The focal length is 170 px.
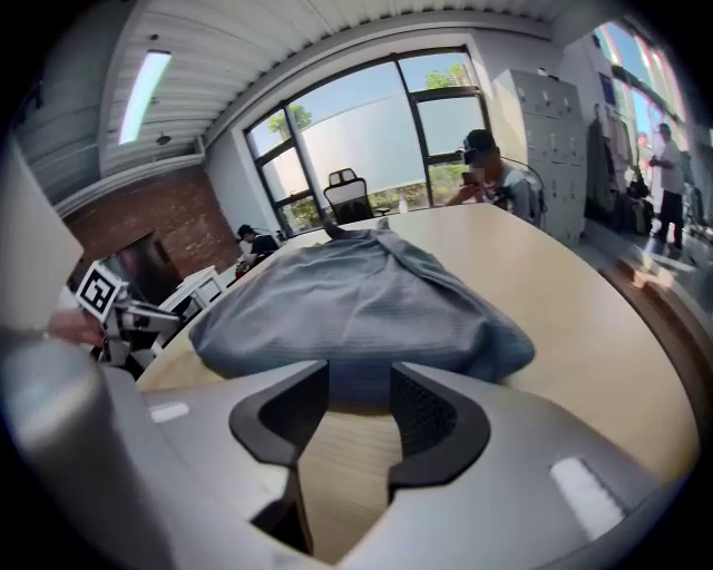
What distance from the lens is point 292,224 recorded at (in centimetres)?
281.6

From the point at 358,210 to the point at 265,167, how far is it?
1945 mm

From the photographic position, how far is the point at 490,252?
289 millimetres

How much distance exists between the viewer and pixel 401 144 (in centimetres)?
172.9

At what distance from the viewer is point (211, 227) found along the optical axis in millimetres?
2375

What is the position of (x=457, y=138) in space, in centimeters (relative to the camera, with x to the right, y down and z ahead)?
(115.3, -172.3, 149.6)

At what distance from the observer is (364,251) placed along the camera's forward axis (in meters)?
0.343

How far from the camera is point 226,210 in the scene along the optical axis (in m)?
2.545

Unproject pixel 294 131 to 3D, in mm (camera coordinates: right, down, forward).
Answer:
(-958, -2122, 1821)

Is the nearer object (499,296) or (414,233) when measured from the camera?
(499,296)

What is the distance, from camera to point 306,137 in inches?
75.01

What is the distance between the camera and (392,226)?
57.1 cm

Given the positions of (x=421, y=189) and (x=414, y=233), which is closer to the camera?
(x=414, y=233)

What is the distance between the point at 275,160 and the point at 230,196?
1.082 m

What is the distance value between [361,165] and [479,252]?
7.521ft

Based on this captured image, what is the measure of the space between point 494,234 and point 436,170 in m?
2.035

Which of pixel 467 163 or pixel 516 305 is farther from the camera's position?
pixel 467 163

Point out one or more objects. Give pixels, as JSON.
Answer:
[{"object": "cloth", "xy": [357, 300]}]
